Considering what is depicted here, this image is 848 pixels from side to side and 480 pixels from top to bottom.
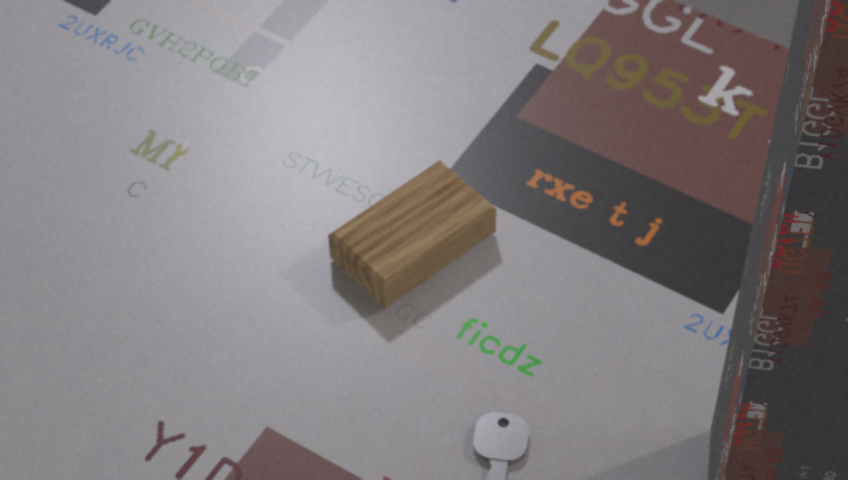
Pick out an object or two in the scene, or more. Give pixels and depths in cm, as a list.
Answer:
- block (412,233): 65.5 cm

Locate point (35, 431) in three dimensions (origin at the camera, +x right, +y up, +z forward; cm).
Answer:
(-13.2, -6.5, 62.4)

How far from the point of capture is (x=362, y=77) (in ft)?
2.377

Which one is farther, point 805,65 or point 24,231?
point 24,231

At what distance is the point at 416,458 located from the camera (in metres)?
0.616

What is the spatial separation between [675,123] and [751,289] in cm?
20.2

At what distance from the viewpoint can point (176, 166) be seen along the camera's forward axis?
2.286 ft

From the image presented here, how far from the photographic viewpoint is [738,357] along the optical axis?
53.4 cm

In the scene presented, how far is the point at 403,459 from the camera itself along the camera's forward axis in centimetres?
61.5

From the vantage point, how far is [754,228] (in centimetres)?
52.6

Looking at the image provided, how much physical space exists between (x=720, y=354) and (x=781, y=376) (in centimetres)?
14.3

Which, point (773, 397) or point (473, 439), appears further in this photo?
point (473, 439)

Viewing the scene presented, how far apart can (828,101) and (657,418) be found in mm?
232

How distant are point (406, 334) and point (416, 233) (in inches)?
1.44

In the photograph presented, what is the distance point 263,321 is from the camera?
651 mm

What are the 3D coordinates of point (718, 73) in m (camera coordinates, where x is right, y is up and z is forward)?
(0.116, 0.066, 0.723)

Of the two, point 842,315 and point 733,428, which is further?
point 733,428

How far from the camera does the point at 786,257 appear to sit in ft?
1.499
